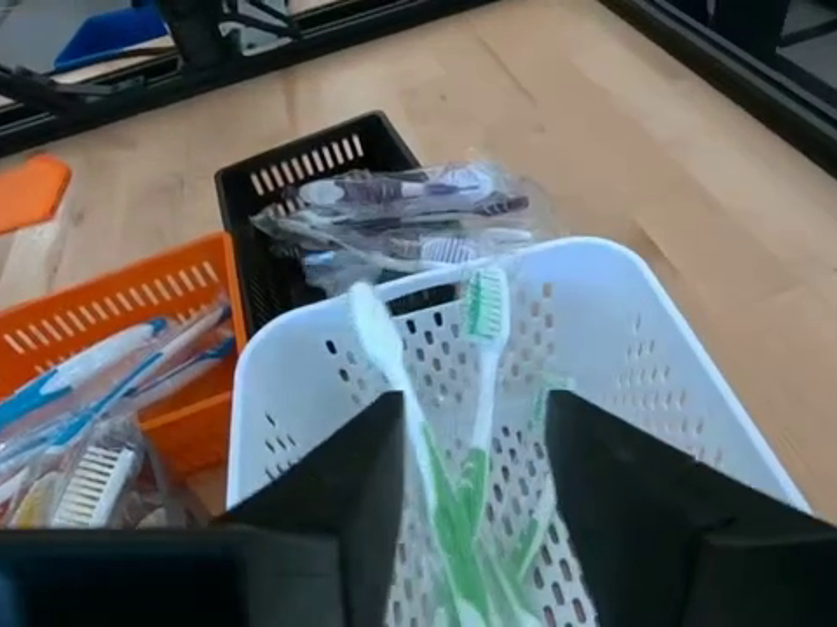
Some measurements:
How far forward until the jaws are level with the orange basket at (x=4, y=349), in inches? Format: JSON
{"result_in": 7}

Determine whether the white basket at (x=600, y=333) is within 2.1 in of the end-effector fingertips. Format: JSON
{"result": false}

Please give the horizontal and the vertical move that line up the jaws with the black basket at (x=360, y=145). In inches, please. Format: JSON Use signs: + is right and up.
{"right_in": -2, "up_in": 1}

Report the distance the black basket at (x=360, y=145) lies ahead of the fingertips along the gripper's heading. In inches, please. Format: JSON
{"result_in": 11}

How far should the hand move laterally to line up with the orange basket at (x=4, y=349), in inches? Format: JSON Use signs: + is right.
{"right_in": -9}

